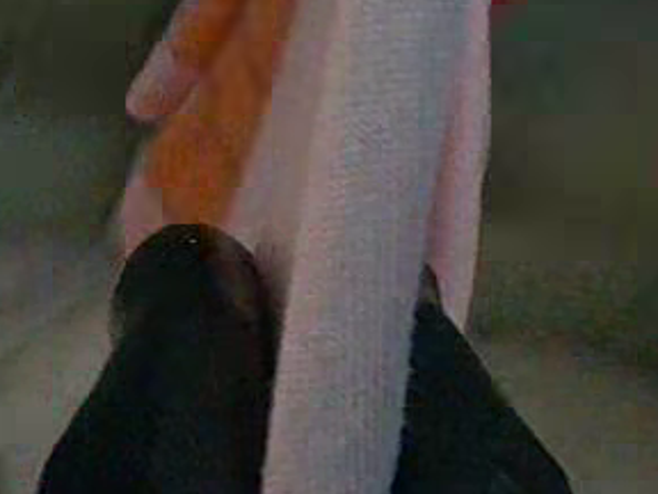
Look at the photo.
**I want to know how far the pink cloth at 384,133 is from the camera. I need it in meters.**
In camera coordinates, the pink cloth at 384,133 has a depth of 0.064 m.

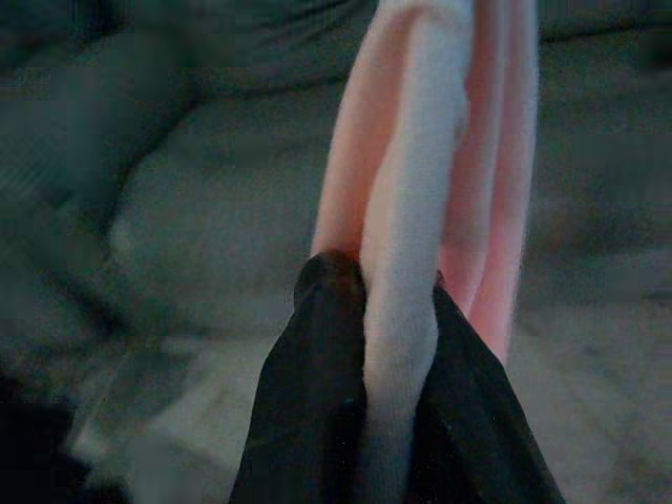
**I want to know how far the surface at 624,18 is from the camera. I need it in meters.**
In camera coordinates, the surface at 624,18 has a depth of 0.897 m.

